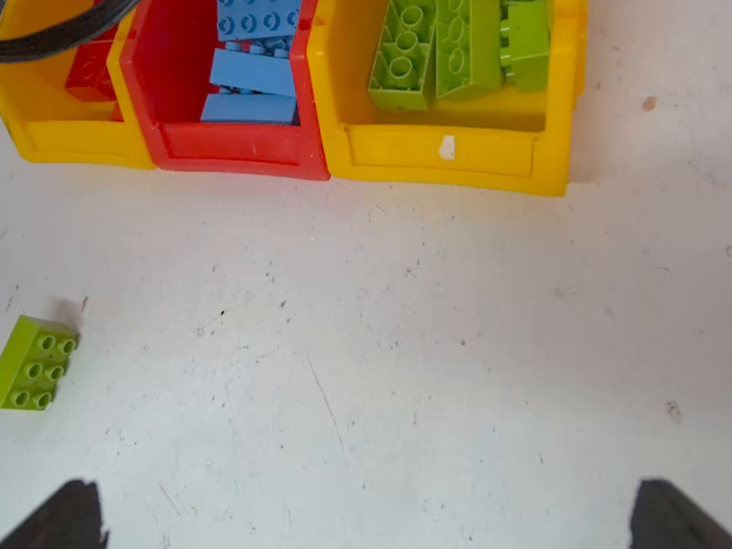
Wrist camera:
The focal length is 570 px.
**The surface at <519, 81> — depth?
A: 3.5cm
B: 14.4cm
C: 7.1cm
D: 29.3cm**
D

**Of the two, the surface at <231, 547> and the surface at <556, 17>, which is closest to the camera?
A: the surface at <556, 17>
B: the surface at <231, 547>**
A

**Range to the surface at <434, 383>?
A: 29.2cm
B: 14.3cm**
A

**How distant is the surface at <519, 81> from the surface at <362, 78>?
A: 4.8cm
B: 8.4cm**
B

**Give me the range from the camera to the surface at <365, 308>.
A: 31.2cm
B: 6.4cm
C: 18.4cm
D: 10.9cm**
A

**Find the distance between the surface at <236, 468> and the camera.
A: 19.7cm
B: 31.9cm**
B

**Compute the depth of the surface at <362, 78> in camera coordinates.
A: 64.2cm
B: 29.8cm
C: 138.1cm**
B

